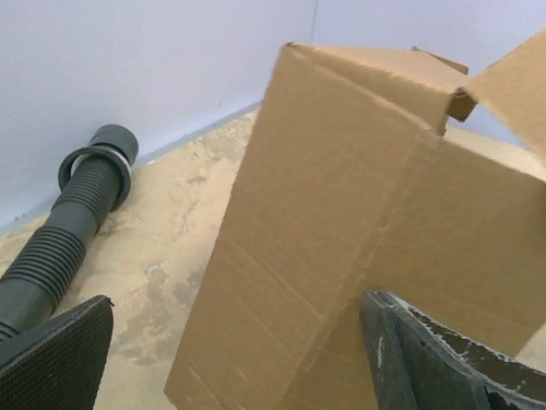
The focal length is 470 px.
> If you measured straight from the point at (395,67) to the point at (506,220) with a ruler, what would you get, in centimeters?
5.8 cm
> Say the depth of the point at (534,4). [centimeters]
68.9 cm
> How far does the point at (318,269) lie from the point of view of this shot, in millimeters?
155 mm
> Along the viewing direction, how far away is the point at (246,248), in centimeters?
17.9 cm
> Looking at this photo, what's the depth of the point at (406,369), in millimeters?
112 mm
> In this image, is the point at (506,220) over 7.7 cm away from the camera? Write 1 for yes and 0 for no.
1
